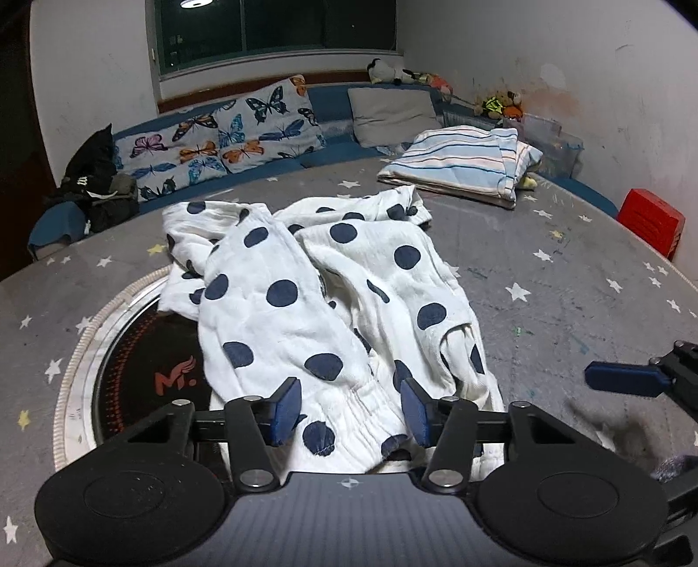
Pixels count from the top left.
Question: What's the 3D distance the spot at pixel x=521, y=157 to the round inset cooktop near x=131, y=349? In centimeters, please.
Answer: 55.0 cm

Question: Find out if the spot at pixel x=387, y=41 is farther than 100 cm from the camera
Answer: Yes

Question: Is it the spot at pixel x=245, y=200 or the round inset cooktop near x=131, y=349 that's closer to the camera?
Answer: The round inset cooktop near x=131, y=349

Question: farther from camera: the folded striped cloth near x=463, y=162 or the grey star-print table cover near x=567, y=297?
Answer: The folded striped cloth

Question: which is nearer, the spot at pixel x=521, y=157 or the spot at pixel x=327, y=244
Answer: The spot at pixel x=327, y=244

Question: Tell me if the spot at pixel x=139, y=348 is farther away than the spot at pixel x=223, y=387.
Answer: Yes

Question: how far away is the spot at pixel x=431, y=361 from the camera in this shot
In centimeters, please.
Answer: 18.7 cm

